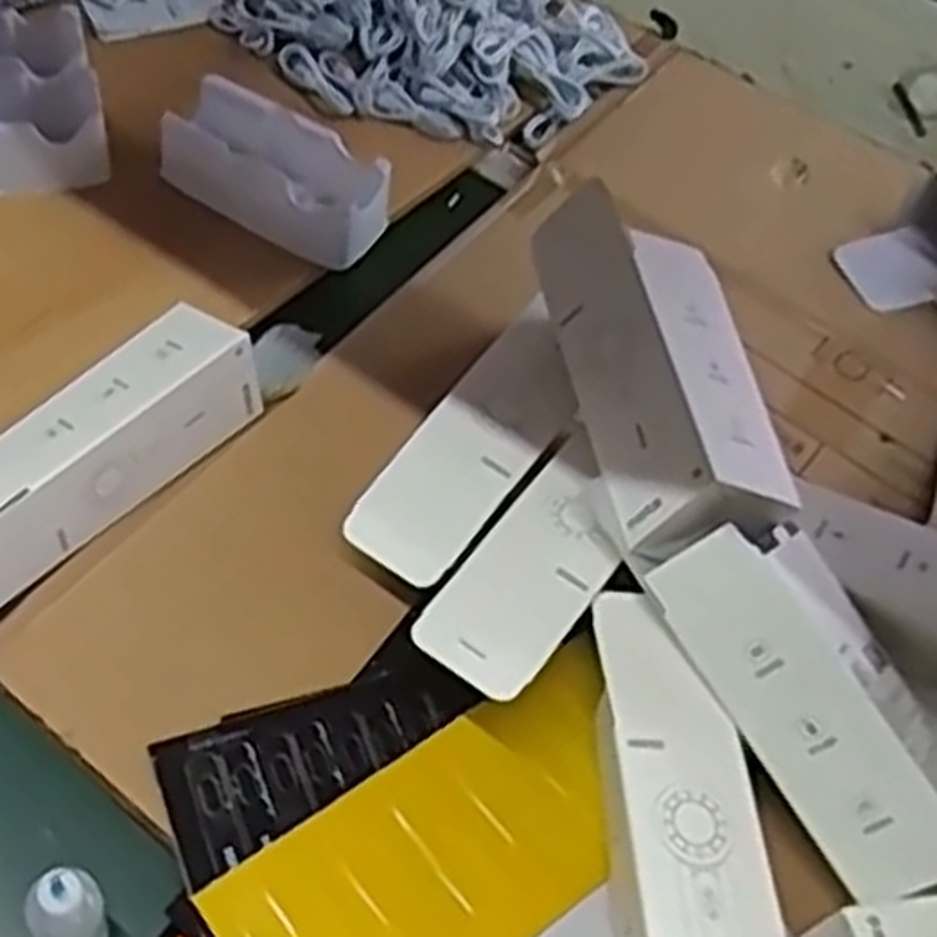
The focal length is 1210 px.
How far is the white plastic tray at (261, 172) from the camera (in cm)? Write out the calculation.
Opposite edges: (164, 114), (385, 230)
Physical span ≈ 18.1 cm
Span in pixels = √((385 - 164)² + (230 - 114)²) = 250 px
Distance = focal length · physical span / span in pixels = 1210 · 18.1 / 250 = 87.6 cm
